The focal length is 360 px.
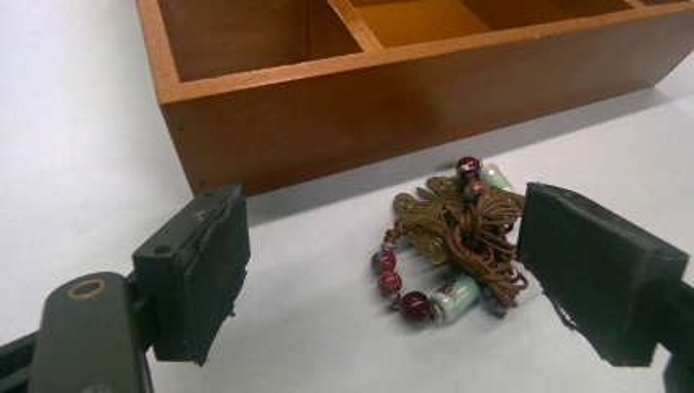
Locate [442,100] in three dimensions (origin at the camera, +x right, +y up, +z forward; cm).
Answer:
(3.6, 3.7, 13.6)

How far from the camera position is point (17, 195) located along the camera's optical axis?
0.126 metres

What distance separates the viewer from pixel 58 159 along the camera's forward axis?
0.449 ft

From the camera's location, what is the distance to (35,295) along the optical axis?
0.108 meters

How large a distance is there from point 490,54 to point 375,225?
0.241ft

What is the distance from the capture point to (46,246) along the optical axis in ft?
0.383

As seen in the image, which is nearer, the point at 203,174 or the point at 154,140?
the point at 203,174

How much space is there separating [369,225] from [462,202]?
36 millimetres

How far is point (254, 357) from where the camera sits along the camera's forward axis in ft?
0.342

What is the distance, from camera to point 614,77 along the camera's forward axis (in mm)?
178

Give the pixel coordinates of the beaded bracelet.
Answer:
(454, 246)

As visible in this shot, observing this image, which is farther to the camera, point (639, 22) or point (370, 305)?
point (639, 22)

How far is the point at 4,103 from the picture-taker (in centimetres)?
15.0

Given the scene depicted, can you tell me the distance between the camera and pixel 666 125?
0.616 ft

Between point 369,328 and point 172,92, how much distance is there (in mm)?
89

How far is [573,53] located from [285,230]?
0.137 metres

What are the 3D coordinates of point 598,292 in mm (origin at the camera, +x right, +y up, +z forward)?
(45, -17, 63)
